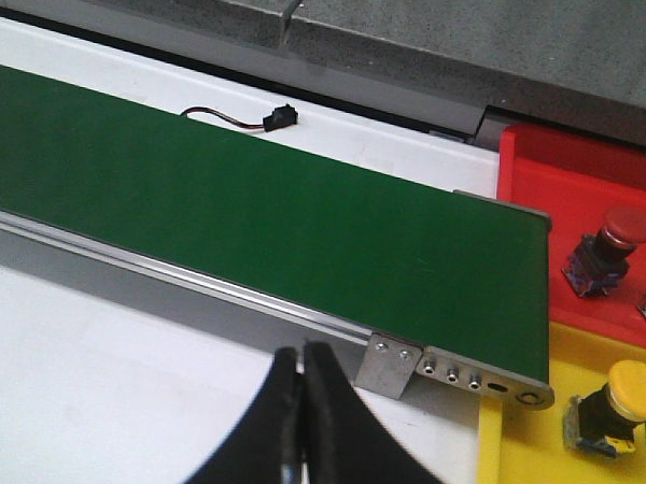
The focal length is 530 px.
Q: If objects in the photo were listed from top to bottom, which of the yellow button at (628,373) or the green conveyor would come earlier?
A: the green conveyor
Q: Which way does the yellow tray at (530,474) travel if it's shoved inward, toward the photo's middle, left or right?
A: left
Q: If you kept only the pixel columns with index below width / 2, would the part of the yellow tray at (530,474) still be visible?
A: no
Q: Sweeping your eyes across from the right edge, would the green conveyor be seen after or before the midpoint?
A: before
Q: Starting at the yellow button at (628,373) in the picture, which horizontal direction leads toward the green conveyor, left or right?
A: left
Q: Does the left half of the photo contain less or more of the red button at (626,222) than the right half?
A: less
